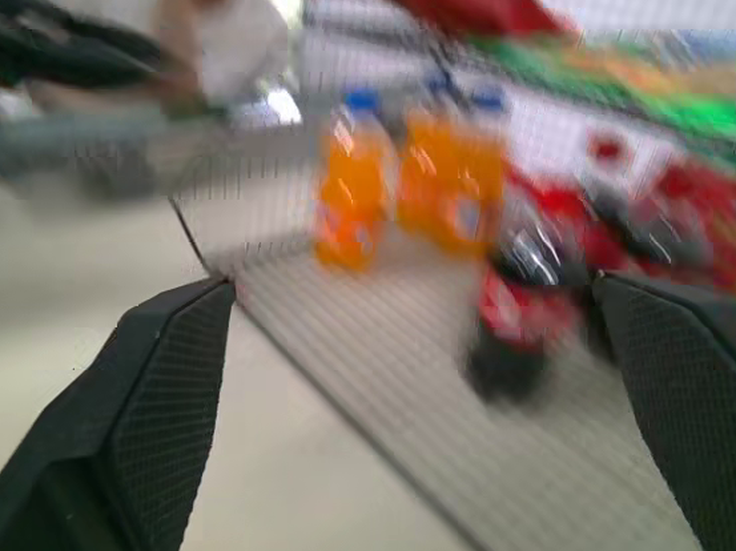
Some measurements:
ok so pixel (357, 141) and pixel (249, 55), which one is further away from the camera in this shot
Reply in plain English.
Answer: The farther one is pixel (249, 55).
ok so pixel (576, 531) and pixel (433, 370), which one is further away from the camera in this shot
Reply in plain English.
Answer: The farther one is pixel (433, 370).
ok so pixel (123, 518) and pixel (240, 312), which one is further away from the camera in this shot
Reply in plain English.
Answer: The farther one is pixel (240, 312).
